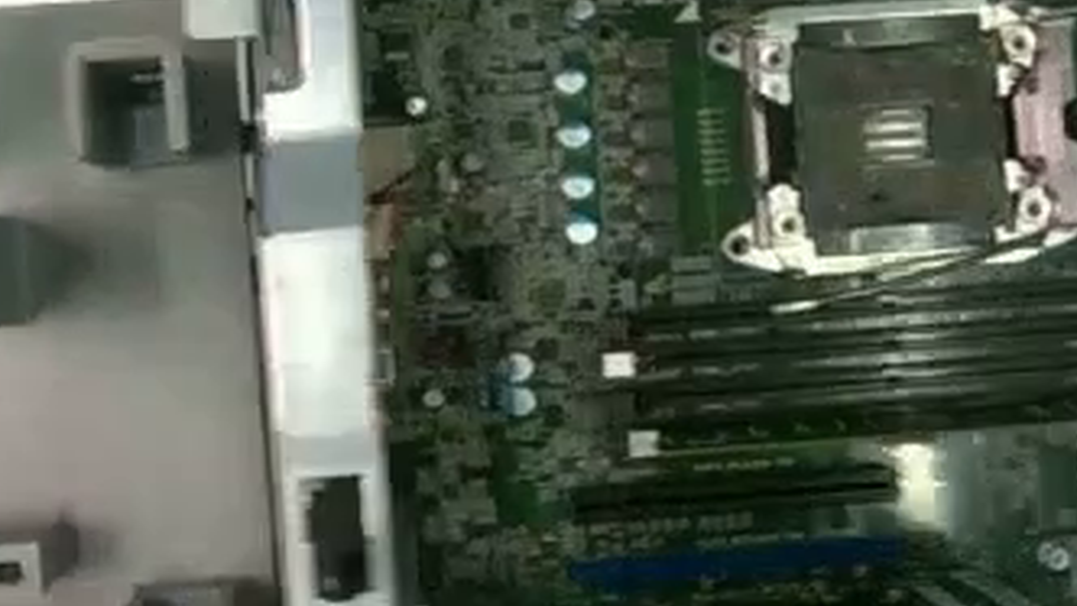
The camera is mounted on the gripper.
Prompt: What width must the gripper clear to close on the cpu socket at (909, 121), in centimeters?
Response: I'd estimate 8.8 cm.

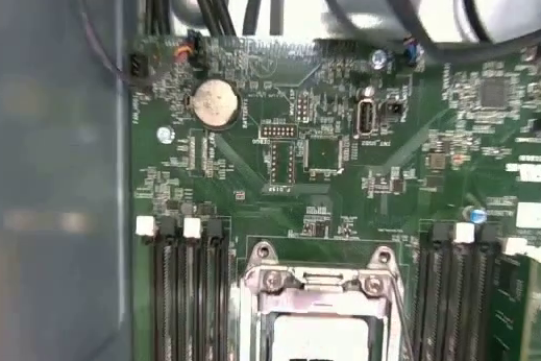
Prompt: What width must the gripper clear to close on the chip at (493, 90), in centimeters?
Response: I'd estimate 1.3 cm.

